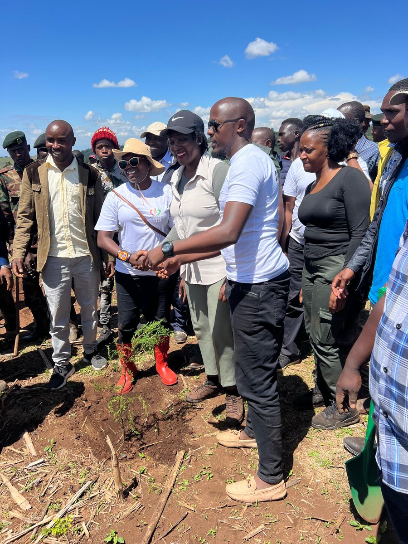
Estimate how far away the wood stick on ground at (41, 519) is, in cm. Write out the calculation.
Opposite edges: (51, 500), (31, 540)
True span ≈ 31.9 cm
Apparent span = √((51 - 31)² + (540 - 500)²) = 45 px
Focal length ≈ 360 px
Distance from the camera = focal length × true span / apparent span = 360 × 31.9 / 45 = 255.2 cm
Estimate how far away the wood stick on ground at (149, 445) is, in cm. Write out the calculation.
Opposite edges: (138, 449), (164, 441)
True span ≈ 23.4 cm
Apparent span = √((164 - 138)² + (449 - 441)²) = 27 px
Distance from the camera = focal length × true span / apparent span = 360 × 23.4 / 27 = 312.0 cm
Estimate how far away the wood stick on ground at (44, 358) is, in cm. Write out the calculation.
Opposite edges: (38, 347), (51, 371)
True span ≈ 36.3 cm
Apparent span = √((51 - 38)² + (371 - 347)²) = 27 px
Distance from the camera = focal length × true span / apparent span = 360 × 36.3 / 27 = 484.0 cm
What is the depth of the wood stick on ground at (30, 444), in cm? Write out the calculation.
Opposite edges: (24, 432), (34, 456)
True span ≈ 23.2 cm
Apparent span = √((34 - 24)² + (456 - 432)²) = 26 px
Distance from the camera = focal length × true span / apparent span = 360 × 23.2 / 26 = 321.2 cm
